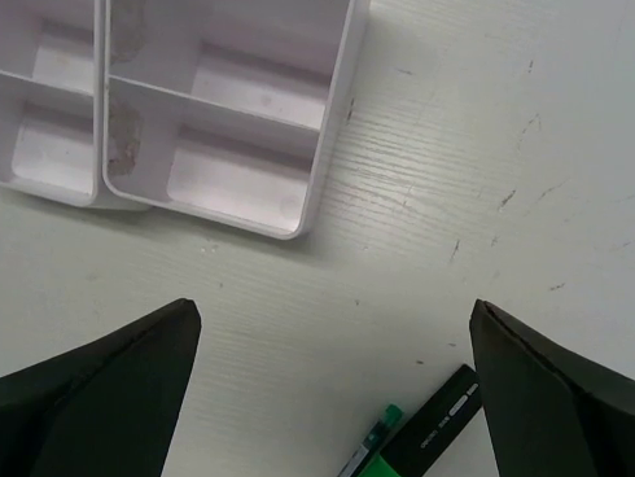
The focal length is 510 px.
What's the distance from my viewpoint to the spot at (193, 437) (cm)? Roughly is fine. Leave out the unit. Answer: 31
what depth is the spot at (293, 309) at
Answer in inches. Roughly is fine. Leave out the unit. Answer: 12
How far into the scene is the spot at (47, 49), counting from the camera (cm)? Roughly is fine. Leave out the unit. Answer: 31
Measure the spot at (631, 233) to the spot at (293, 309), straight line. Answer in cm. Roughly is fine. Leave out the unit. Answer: 21
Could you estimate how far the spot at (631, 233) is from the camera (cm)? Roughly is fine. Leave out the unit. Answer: 29
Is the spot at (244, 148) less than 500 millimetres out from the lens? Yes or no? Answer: Yes
